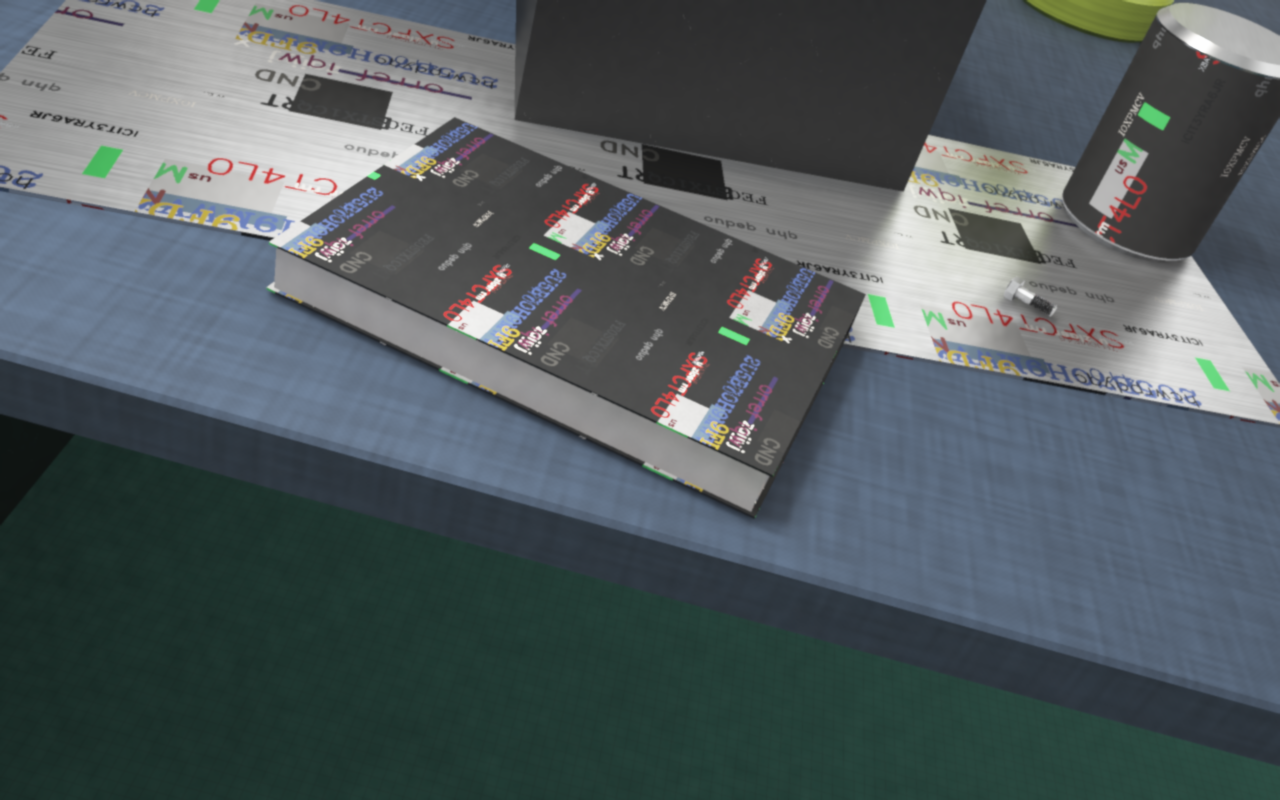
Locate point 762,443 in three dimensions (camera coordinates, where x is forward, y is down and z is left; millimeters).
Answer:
(393, 14, -40)

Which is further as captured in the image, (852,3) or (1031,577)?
(852,3)

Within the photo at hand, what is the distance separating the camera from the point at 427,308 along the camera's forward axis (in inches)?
15.97

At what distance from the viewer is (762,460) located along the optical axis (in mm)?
387

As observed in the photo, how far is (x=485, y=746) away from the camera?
1201mm

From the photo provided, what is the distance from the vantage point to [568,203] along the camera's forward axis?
480 millimetres

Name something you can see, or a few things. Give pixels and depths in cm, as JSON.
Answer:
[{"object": "book", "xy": [577, 306], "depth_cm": 42.8}]

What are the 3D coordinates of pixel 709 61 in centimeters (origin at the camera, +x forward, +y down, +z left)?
(55.5, -15.7, -3.2)

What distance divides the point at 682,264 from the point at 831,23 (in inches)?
6.35

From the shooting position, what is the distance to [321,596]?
129.3 cm

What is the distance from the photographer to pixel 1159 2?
0.881 metres

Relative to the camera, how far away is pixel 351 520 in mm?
1385

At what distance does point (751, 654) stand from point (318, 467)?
1.054m

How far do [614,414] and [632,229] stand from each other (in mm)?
109

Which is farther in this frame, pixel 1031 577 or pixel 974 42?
pixel 974 42

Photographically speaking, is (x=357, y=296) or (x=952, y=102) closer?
(x=357, y=296)

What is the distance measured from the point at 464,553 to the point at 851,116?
0.921 meters

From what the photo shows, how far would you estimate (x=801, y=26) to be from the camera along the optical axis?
1.796 feet
